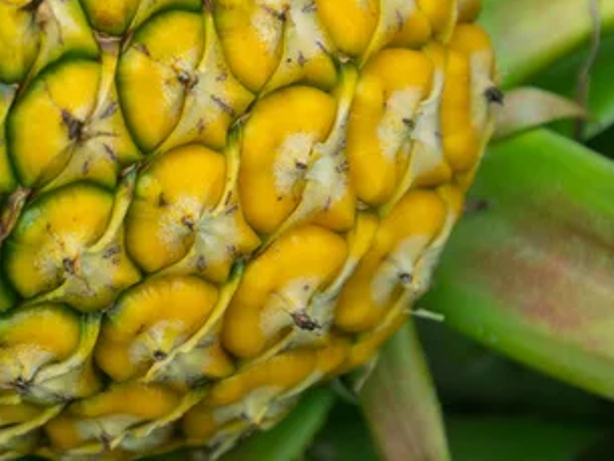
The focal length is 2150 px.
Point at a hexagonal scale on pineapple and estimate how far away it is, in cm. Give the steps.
Location: (385, 121)
Endpoints: (367, 202), (401, 49)
Span in the image = √((401 − 367)² + (202 − 49)²) = 157 px
Actual span ≈ 2.7 cm
Depth = focal length × actual span / span in the image = 2150 × 2.7 / 157 = 37.0 cm
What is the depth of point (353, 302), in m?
0.38
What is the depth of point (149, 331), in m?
0.36
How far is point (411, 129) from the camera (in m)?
0.37
